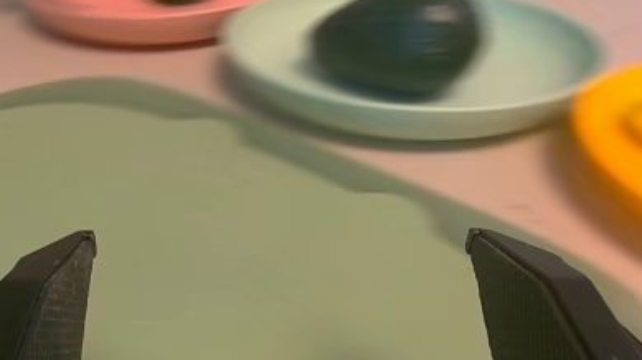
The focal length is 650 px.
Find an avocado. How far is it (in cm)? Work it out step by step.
Location: (405, 40)
Opposite edges: (312, 38), (479, 38)
Size in the image = 479 − 312 = 167 px
Real size ≈ 8.0 cm
Distance from the camera = focal length × real size / size in the image = 650 × 8.0 / 167 = 31.1 cm
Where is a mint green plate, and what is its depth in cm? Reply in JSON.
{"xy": [540, 56], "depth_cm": 36.1}
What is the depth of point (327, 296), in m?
0.216
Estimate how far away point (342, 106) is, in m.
0.292
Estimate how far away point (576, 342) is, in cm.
8.9
